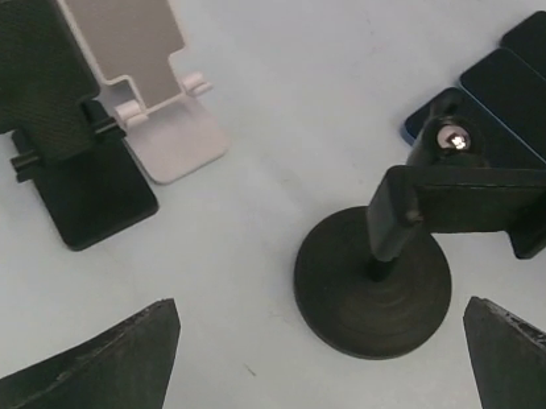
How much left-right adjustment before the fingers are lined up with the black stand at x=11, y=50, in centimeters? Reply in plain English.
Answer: In the left-right direction, the black stand at x=11, y=50 is displaced from the claw by 17.9 cm left.
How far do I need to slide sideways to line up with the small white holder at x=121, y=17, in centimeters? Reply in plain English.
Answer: With respect to the gripper tips, the lateral displacement of the small white holder at x=121, y=17 is 12.9 cm left.
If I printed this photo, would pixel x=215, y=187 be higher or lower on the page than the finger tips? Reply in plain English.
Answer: In the photo, pixel x=215, y=187 appears higher than the finger tips.
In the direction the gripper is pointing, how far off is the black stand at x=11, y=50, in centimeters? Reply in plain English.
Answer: The approach-axis offset between the TCP and the black stand at x=11, y=50 is 18.7 cm.
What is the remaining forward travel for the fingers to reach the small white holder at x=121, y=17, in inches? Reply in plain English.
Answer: The along-axis distance from the fingertips to the small white holder at x=121, y=17 works out to 9.3 in.
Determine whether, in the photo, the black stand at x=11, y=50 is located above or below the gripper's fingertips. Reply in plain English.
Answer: In the photo, the black stand at x=11, y=50 is above the gripper's fingertips.
